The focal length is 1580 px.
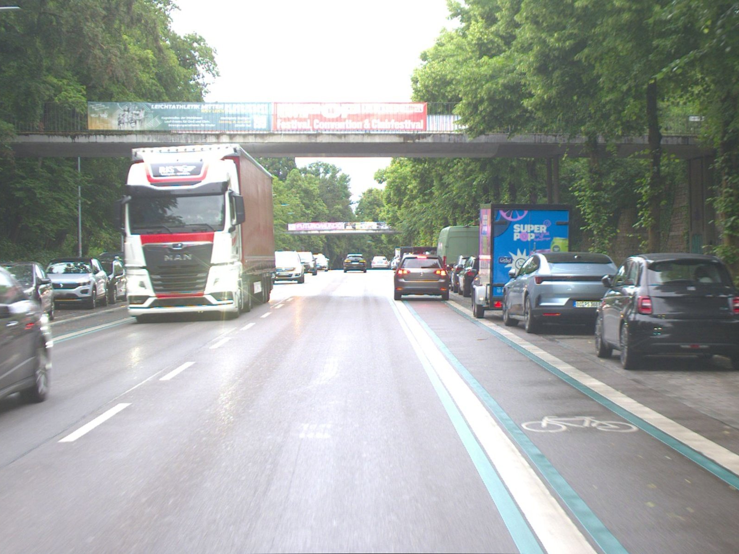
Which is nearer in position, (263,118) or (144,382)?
(144,382)

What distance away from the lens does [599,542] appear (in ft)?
27.4

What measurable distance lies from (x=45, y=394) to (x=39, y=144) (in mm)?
36238

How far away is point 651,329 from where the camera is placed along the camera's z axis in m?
20.3

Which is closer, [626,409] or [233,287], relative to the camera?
[626,409]

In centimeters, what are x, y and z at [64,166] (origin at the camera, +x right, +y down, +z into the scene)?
(-1189, -427, 6179)

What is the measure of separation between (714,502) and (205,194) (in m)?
27.4

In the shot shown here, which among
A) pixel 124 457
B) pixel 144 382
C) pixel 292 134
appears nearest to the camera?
pixel 124 457

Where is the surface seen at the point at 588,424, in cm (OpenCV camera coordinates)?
(197, 132, 1422)

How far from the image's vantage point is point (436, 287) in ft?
161

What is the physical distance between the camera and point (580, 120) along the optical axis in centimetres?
4565

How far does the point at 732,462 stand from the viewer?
1161 centimetres

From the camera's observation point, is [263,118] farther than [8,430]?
Yes

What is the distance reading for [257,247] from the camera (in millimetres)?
38560

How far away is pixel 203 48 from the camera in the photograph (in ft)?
235

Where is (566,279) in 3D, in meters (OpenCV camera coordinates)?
(3.63, 0.04, 29.22)

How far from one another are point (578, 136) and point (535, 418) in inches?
1481

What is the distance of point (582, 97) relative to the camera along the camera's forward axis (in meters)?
38.5

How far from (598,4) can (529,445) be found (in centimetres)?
1732

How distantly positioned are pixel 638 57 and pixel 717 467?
66.2 ft

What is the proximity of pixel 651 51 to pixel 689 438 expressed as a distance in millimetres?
16199

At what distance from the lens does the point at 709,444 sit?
12.8 metres

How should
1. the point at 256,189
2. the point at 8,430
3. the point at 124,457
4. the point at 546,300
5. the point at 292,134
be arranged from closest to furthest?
the point at 124,457
the point at 8,430
the point at 546,300
the point at 256,189
the point at 292,134
